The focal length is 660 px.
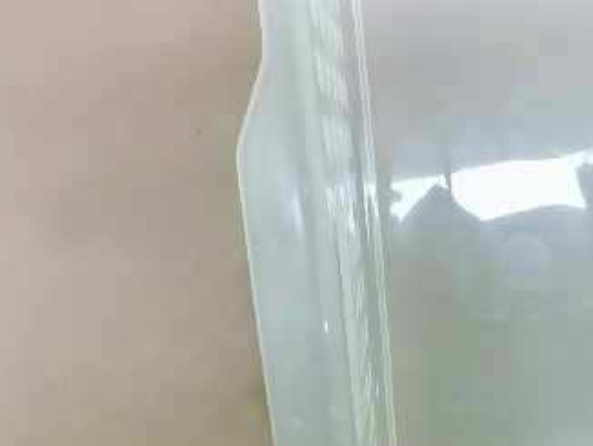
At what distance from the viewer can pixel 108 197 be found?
0.627ft

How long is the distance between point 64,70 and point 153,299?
7.4 centimetres

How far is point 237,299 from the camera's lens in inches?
7.65

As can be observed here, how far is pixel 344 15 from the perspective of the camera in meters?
0.180

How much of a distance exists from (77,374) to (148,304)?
0.035 m

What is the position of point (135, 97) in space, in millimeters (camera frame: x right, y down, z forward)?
(-47, -37, 187)

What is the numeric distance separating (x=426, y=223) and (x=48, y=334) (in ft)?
0.401

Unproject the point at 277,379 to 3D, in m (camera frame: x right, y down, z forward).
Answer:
(-0.003, 0.022, 0.091)

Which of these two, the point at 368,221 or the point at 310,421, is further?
the point at 368,221

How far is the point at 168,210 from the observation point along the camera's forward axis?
0.191 metres

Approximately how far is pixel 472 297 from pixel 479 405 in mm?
36

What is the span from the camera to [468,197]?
188 millimetres

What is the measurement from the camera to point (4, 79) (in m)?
0.187

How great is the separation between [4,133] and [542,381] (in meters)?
0.185

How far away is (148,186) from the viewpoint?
0.190 metres

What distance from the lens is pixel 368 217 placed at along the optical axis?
0.190 meters

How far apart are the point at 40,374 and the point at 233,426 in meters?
0.066

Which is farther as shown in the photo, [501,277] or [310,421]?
[501,277]

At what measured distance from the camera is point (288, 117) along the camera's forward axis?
0.302ft

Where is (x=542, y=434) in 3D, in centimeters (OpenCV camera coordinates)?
(8.1, 6.8, 19.8)
